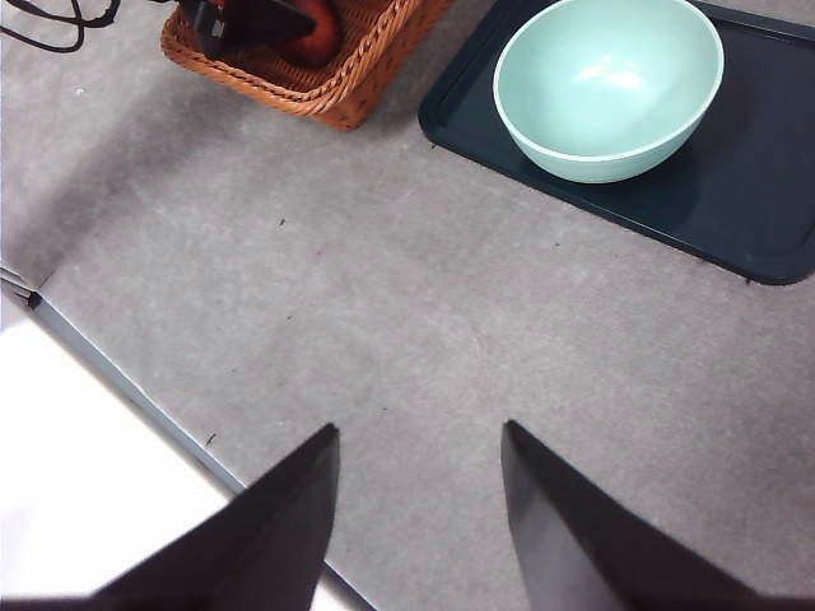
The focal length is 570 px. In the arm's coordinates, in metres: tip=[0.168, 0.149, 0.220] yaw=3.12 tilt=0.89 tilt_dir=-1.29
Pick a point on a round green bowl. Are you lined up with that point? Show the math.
Round green bowl: pixel (604, 83)
Spot straight below the gripper: (548, 530)
Error right in the image ≈ 0.063 m
Error up in the image ≈ 0.268 m
Image right, in the arm's axes = (cos(yaw), sin(yaw)) = (cos(3.12), sin(3.12)) = (-1.000, 0.022)
Image up, in the arm's axes = (-sin(yaw), cos(yaw)) = (-0.022, -1.000)
Move = error right × image right + error up × image up = 0.063 × (-1.000, 0.022) + 0.268 × (-0.022, -1.000) = (-0.069, -0.267) m
New position = tip + move = (0.168, 0.149) + (-0.069, -0.267) = (0.099, -0.118) m
Distance to move = √((-0.069)² + (-0.267)²) = 0.276 m
Lined up (within 0.02 m)? 0.276 ≥ 0.02, so no
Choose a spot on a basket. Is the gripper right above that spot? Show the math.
Basket: pixel (338, 94)
Spot straight below the gripper: (548, 530)
Error right in the image ≈ -0.097 m
Error up in the image ≈ 0.253 m
Image right, in the arm's axes = (cos(yaw), sin(yaw)) = (cos(3.12), sin(3.12)) = (-1.000, 0.022)
Image up, in the arm's axes = (-sin(yaw), cos(yaw)) = (-0.022, -1.000)
Move = error right × image right + error up × image up = -0.097 × (-1.000, 0.022) + 0.253 × (-0.022, -1.000) = (0.091, -0.255) m
New position = tip + move = (0.168, 0.149) + (0.091, -0.255) = (0.259, -0.106) m
Distance to move = √(0.091² + (-0.255)²) = 0.271 m
Lined up (within 0.02 m)? 0.271 ≥ 0.02, so no
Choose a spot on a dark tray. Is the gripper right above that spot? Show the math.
Dark tray: pixel (731, 200)
Spot straight below the gripper: (548, 530)
Error right in the image ≈ 0.118 m
Error up in the image ≈ 0.171 m
Image right, in the arm's axes = (cos(yaw), sin(yaw)) = (cos(3.12), sin(3.12)) = (-1.000, 0.022)
Image up, in the arm's axes = (-sin(yaw), cos(yaw)) = (-0.022, -1.000)
Move = error right × image right + error up × image up = 0.118 × (-1.000, 0.022) + 0.171 × (-0.022, -1.000) = (-0.122, -0.168) m
New position = tip + move = (0.168, 0.149) + (-0.122, -0.168) = (0.046, -0.019) m
Distance to move = √((-0.122)² + (-0.168)²) = 0.208 m
Lined up (within 0.02 m)? 0.208 ≥ 0.02, so no
